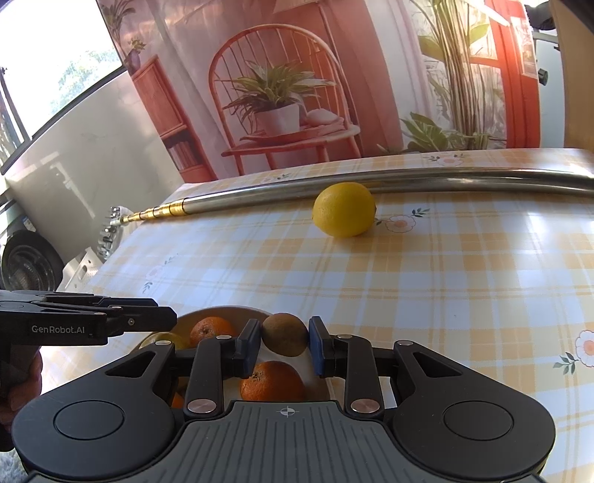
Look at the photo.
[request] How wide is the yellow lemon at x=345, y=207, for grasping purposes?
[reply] 6.0 cm
